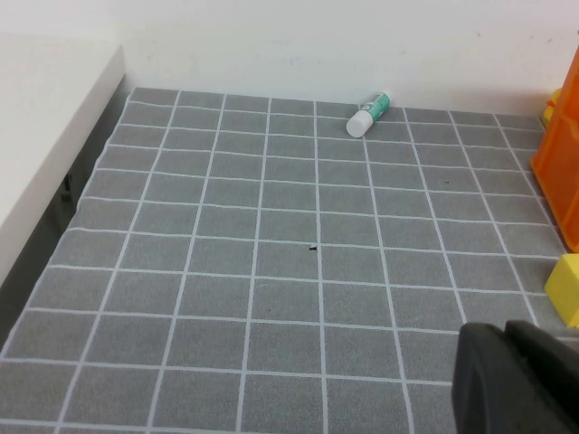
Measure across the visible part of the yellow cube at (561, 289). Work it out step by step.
Physical size: about 4.1 cm
Edges: (561, 257), (561, 317)
Size in pixels = 317 - 257 = 60 px
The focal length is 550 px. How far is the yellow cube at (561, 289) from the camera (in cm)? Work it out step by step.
Distance = focal length * physical size / size in pixels = 550 * 4.1 / 60 = 37.6 cm
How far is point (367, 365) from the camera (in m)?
0.33
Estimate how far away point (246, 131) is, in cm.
51.2
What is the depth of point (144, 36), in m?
0.53
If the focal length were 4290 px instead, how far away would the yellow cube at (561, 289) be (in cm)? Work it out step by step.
Distance = focal length * physical size / size in pixels = 4290 * 4.1 / 60 = 293.1 cm
